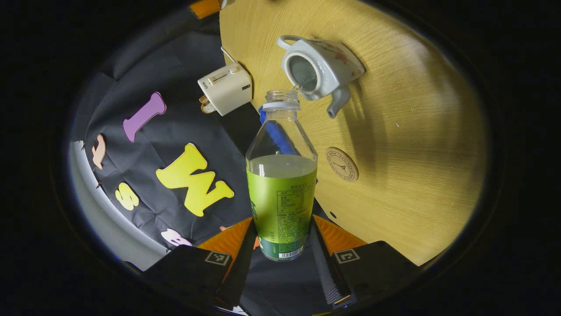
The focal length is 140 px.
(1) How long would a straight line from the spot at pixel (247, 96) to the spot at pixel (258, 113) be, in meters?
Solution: roughly 0.142 meters
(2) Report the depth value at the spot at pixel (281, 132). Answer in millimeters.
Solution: I'd say 100 millimeters.
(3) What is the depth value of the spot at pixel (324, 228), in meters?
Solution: The camera is 0.107 meters from the spot at pixel (324, 228).
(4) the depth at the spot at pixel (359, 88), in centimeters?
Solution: The spot at pixel (359, 88) sits about 12.1 centimeters away.
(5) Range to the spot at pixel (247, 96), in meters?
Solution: Depth: 0.426 meters.
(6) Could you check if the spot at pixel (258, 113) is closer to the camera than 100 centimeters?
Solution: Yep
